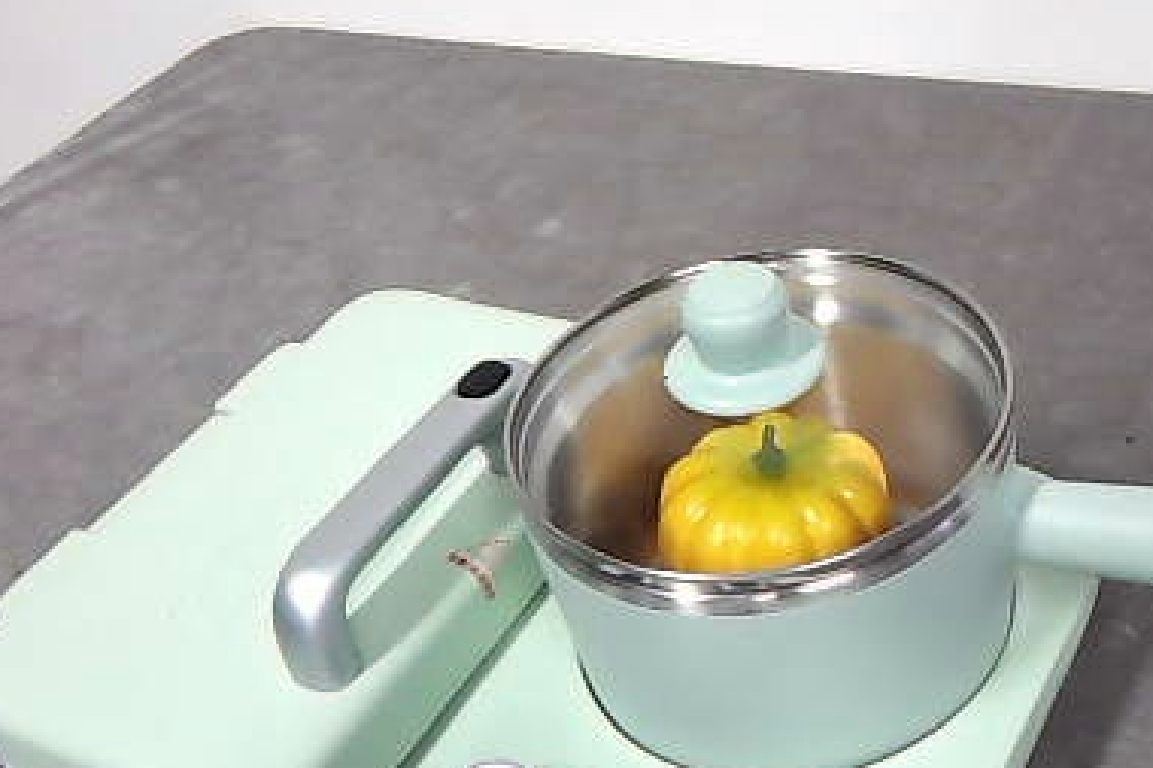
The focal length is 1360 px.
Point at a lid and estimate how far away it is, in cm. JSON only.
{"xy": [851, 338], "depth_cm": 46.0}
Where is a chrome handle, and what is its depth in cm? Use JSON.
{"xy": [311, 593], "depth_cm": 43.3}
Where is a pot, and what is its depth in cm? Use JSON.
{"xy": [811, 669], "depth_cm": 39.6}
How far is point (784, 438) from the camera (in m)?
0.470
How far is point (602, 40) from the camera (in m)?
0.967
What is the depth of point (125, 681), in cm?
46.7
